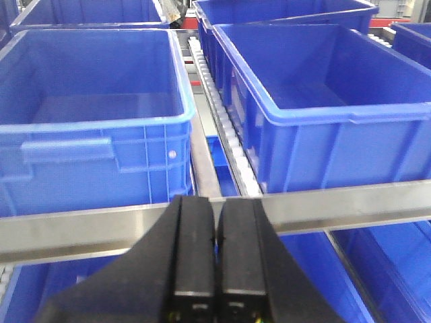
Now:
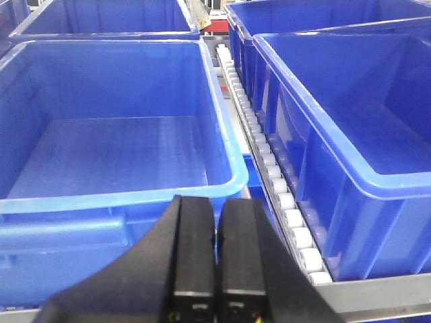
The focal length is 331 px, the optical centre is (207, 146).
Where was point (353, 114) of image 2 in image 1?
[298, 91]
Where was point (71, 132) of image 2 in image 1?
[63, 106]
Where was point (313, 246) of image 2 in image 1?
[253, 179]
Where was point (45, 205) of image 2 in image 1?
[58, 127]
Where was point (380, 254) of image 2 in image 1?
[292, 173]
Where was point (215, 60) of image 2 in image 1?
[187, 51]
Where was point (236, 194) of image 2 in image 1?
[186, 123]
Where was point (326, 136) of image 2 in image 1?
[253, 91]
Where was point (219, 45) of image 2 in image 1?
[191, 37]
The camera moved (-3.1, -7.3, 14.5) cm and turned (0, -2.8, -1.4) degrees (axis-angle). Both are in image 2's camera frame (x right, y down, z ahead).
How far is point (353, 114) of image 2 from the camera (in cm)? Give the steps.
Same point in image 1: (298, 91)
Lens distortion: small
With the camera's turn undone = (298, 91) rotated by (0, 2.8, 1.4) degrees = (317, 93)
Parallax in x = 317 − 353 = -36 px
Pixels from centre = 317 − 207 = 110 px
Depth = (focal length × move right − pixels from centre × move ahead) ÷ parallax = (331 × (-3.1) − 110 × 14.5) ÷ (-36) = (-1026.1 − 1595) ÷ (-36) = -2621.1 ÷ (-36) = 72.8 cm
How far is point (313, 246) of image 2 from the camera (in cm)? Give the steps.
Same point in image 1: (253, 179)
Lens distortion: small
With the camera's turn undone = (253, 179) rotated by (0, 2.8, 1.4) degrees = (269, 181)
Parallax in y = 181 − 246 = -65 px
Pixels from centre = 181 − 146 = 35 px
Depth = (focal length × move down − pixels from centre × move ahead) ÷ parallax = (331 × (-7.3) − 35 × 14.5) ÷ (-65) = (-2416.3 − 507.5) ÷ (-65) = -2923.8 ÷ (-65) = 45.0 cm
